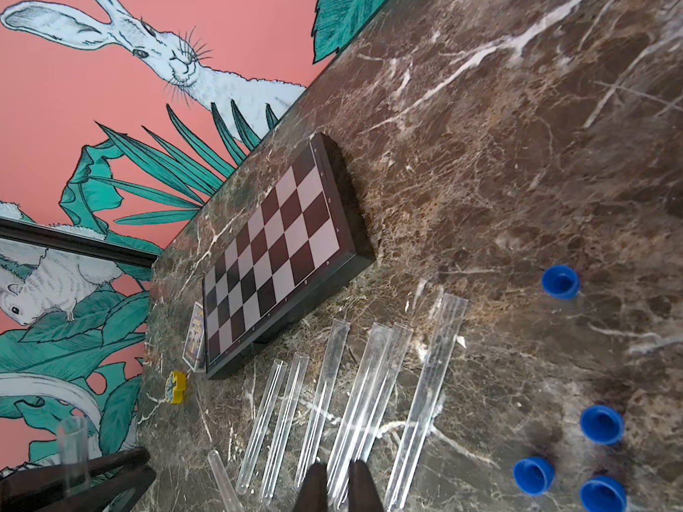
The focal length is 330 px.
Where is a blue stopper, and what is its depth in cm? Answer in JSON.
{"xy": [602, 494], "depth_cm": 15.1}
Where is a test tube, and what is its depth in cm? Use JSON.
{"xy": [276, 372], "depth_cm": 36.1}
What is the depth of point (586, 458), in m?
0.165
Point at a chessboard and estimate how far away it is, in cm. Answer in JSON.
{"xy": [299, 249], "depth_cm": 32.4}
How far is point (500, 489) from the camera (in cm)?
19.0
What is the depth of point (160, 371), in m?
0.651
